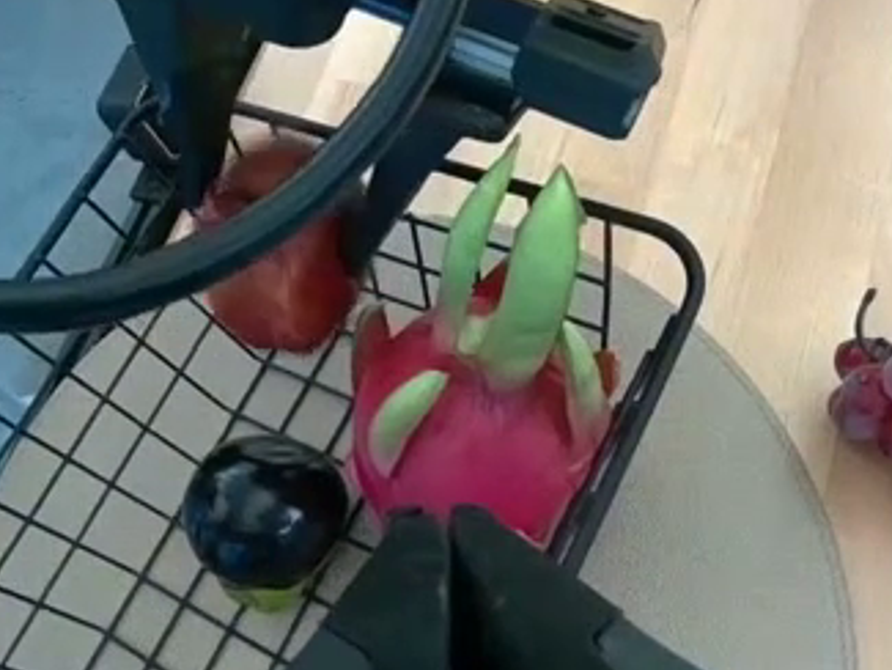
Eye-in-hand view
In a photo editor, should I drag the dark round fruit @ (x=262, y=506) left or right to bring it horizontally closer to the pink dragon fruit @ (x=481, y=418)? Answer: right
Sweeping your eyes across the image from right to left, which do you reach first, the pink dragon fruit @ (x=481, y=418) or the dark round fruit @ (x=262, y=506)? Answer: the pink dragon fruit
